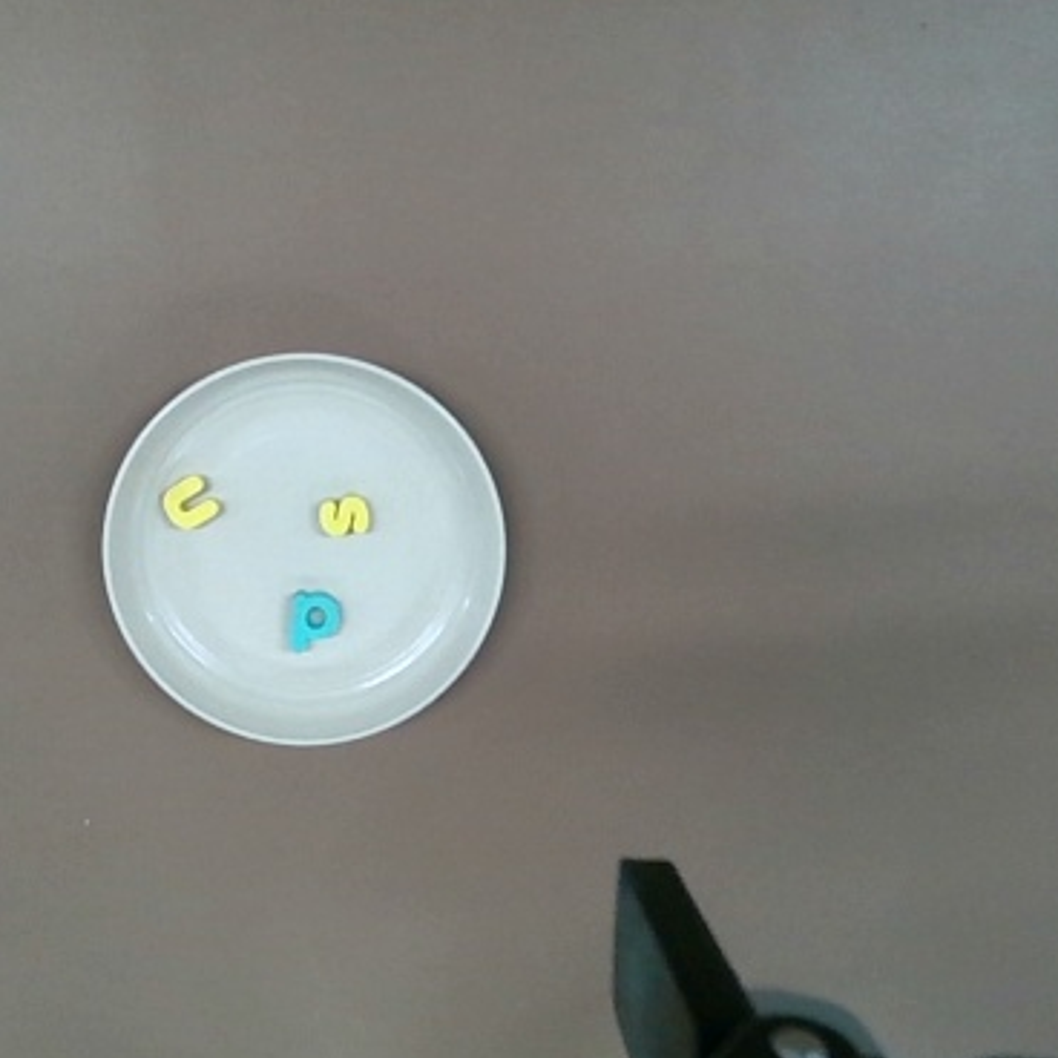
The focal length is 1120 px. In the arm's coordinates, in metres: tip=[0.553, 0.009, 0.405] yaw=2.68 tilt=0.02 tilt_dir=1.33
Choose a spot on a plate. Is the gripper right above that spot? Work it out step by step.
Plate: pixel (303, 524)
Going straight down, the gripper lands at: (338, 488)
Error right in the picture ≈ -0.018 m
Error up in the picture ≈ -0.018 m
Picture right, in the arm's axes = (cos(yaw), sin(yaw)) = (cos(2.68), sin(2.68)) = (-0.895, 0.445)
Picture up, in the arm's axes = (-sin(yaw), cos(yaw)) = (-0.445, -0.895)
Move = error right × picture right + error up × picture up = -0.018 × (-0.895, 0.445) + (-0.018) × (-0.445, -0.895) = (0.024, 0.008) m
Target = tip + move = (0.553, 0.009) + (0.024, 0.008) = (0.577, 0.017) m
Length of the move = √(0.024² + 0.008²) = 0.025 m
Lined up (within 0.02 m)? 0.025 ≥ 0.02, so no
